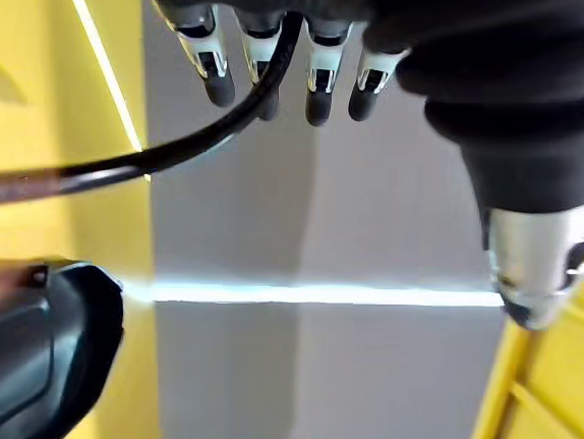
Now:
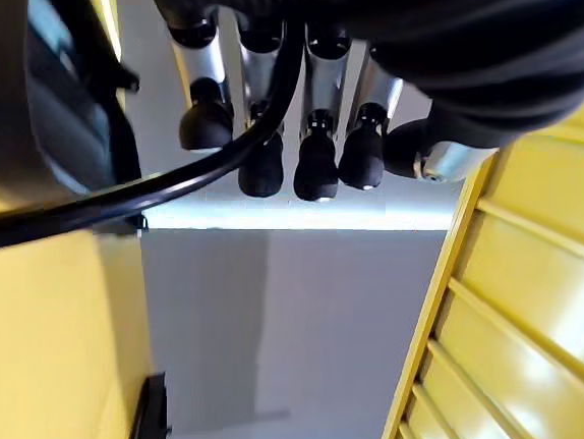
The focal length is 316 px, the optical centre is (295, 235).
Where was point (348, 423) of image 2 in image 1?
out of view
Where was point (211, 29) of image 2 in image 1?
on the gripper
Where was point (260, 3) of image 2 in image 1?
on the gripper
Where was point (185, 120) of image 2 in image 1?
on the gripper
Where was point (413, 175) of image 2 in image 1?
on the gripper
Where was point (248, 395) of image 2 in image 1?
out of view
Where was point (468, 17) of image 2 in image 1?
on the gripper
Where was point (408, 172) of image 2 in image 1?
on the gripper
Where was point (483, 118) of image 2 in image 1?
on the gripper
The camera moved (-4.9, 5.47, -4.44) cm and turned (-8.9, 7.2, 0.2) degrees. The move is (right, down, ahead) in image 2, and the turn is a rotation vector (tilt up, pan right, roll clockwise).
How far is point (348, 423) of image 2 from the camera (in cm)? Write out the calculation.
Match in image 1: out of view, so can't triangulate
Estimated depth ~ 111.1 cm
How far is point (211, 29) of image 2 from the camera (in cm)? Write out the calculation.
Match in image 1: it moves with the camera, so can't triangulate
Estimated depth ~ 9.6 cm
